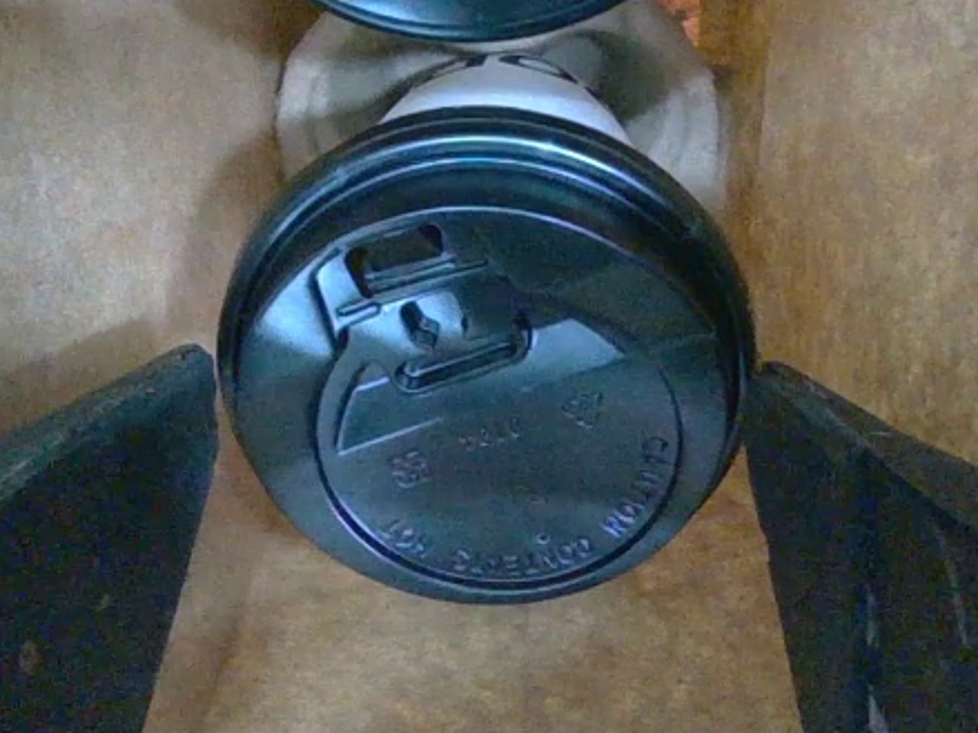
How much space is there between your fingertips and the black lid @ 489,335 in millimeters? Return JSON.
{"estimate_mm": 12}
